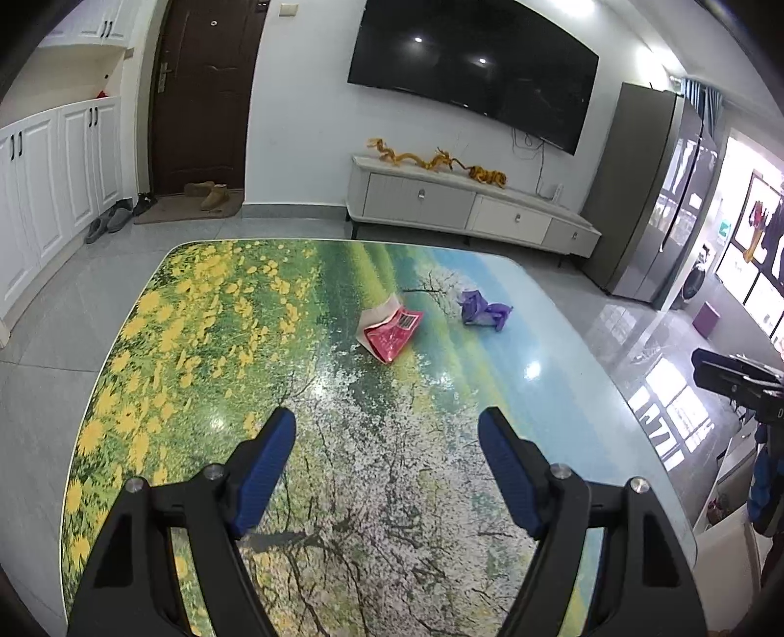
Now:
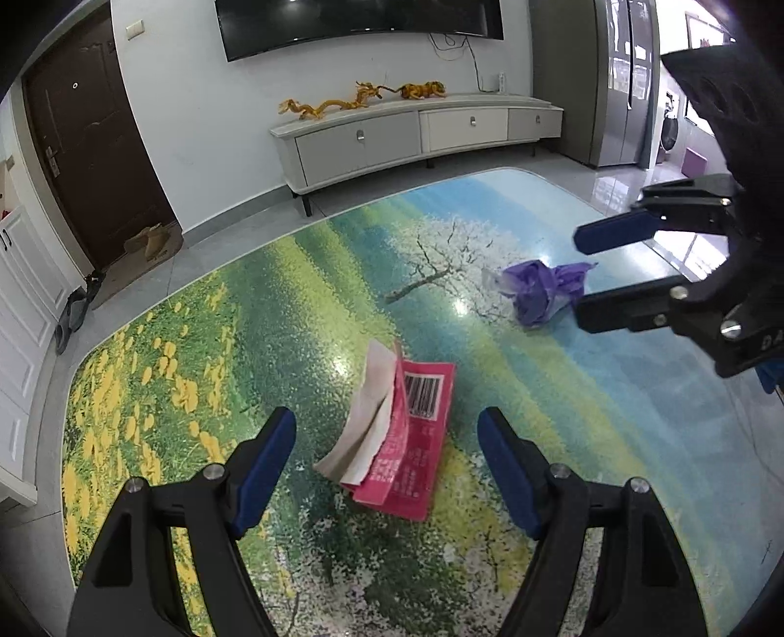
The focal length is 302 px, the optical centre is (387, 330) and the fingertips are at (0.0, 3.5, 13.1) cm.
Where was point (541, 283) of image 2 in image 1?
[475, 301]
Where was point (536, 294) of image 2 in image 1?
[471, 305]
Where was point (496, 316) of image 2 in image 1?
[452, 315]
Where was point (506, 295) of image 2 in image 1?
[459, 303]
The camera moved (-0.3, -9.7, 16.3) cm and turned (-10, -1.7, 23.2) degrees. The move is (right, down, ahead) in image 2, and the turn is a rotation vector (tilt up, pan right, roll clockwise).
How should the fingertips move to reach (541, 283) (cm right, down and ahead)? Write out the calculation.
In image 1: (475, 301)
Lens distortion: too large to triangulate
Depth ~ 13.7 cm
Right of the camera ~ 7.8 cm
Down from the camera ~ -2.3 cm
From the fingertips = (right, down, depth) - fingertips = (7.8, -2.3, 13.7) - (0.0, 3.5, 13.1) = (7.8, -5.8, 0.6) cm
Between the fingers? no
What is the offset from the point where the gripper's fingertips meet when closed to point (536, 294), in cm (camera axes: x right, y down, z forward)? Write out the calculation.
In image 1: (471, 305)
Lens distortion: too large to triangulate
Depth ~ 13.8 cm
Right of the camera ~ 7.5 cm
Down from the camera ~ -1.8 cm
From the fingertips = (right, down, depth) - fingertips = (7.5, -1.8, 13.8) - (0.0, 3.5, 13.1) = (7.5, -5.3, 0.7) cm
Between the fingers? no
